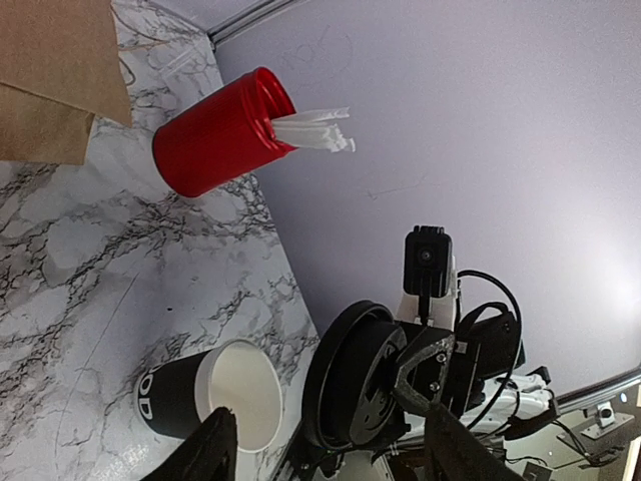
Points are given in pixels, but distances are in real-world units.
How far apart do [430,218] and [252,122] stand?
15.72 inches

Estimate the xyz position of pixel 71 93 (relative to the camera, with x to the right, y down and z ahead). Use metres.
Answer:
(-0.172, -0.103, 0.167)

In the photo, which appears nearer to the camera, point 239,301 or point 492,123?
point 239,301

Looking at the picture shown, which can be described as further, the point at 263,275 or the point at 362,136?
the point at 362,136

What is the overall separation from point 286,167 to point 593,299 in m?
0.698

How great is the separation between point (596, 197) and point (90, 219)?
78.9 cm

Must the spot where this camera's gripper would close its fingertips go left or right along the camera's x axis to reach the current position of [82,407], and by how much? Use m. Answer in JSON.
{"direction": "left", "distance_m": 0.188}

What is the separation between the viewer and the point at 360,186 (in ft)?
2.054

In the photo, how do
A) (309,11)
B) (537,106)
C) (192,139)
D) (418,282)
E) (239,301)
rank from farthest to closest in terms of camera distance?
(309,11) > (537,106) > (239,301) > (192,139) > (418,282)

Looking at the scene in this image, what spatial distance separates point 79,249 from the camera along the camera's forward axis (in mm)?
237

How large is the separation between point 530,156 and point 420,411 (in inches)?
21.16

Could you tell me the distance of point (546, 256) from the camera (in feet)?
1.851

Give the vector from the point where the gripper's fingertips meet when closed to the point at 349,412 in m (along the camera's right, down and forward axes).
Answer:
(0.010, 0.024, 0.053)

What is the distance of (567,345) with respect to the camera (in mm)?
586

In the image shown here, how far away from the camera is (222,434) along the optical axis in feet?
0.263

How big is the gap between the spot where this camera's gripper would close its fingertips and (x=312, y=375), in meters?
0.057

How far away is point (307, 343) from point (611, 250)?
64.0cm

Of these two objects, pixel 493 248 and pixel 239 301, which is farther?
pixel 493 248

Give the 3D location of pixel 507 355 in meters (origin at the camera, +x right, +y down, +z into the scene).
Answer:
(0.171, 0.102, 0.278)

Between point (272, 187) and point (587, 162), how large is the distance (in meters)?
0.633

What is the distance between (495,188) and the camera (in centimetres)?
56.6

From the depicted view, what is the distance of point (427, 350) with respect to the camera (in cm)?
20.1

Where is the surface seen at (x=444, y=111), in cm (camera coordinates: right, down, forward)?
(21.5, -24.7, 55.9)

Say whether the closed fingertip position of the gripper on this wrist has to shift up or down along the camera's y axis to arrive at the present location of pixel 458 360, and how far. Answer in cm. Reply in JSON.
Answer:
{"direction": "down", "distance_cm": 3.5}

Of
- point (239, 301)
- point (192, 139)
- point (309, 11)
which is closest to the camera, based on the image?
point (192, 139)

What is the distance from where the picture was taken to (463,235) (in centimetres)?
60.0

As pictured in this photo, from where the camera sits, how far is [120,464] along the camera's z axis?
0.656 feet
